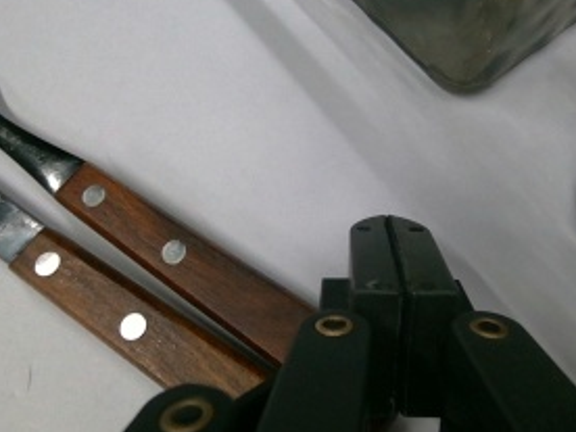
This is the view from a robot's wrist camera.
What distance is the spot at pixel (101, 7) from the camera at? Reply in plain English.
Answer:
The spot at pixel (101, 7) sits 15.3 centimeters from the camera.
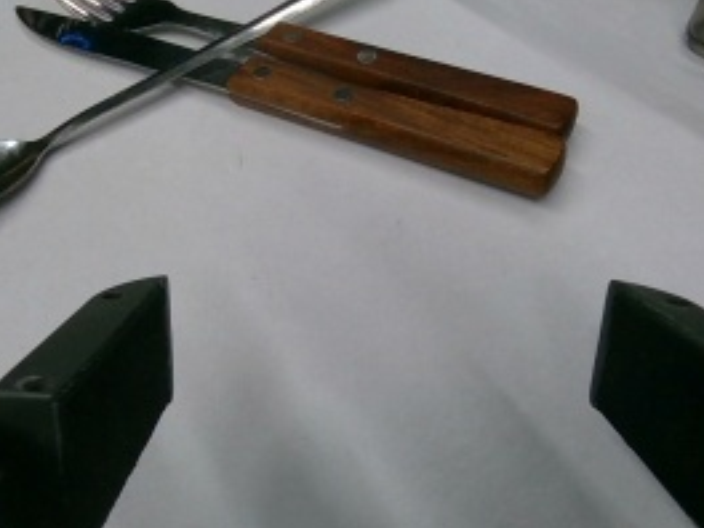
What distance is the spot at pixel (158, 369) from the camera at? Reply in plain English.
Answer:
The spot at pixel (158, 369) sits 8.1 centimeters from the camera.
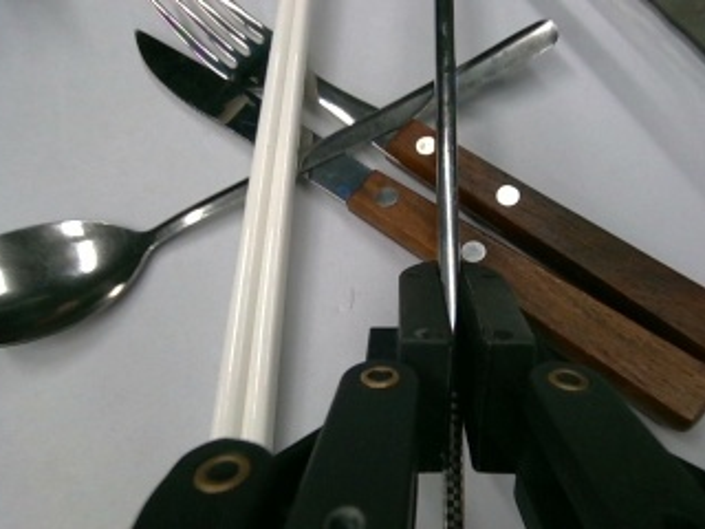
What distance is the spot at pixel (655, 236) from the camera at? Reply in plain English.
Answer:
The spot at pixel (655, 236) sits 11.9 centimeters from the camera.
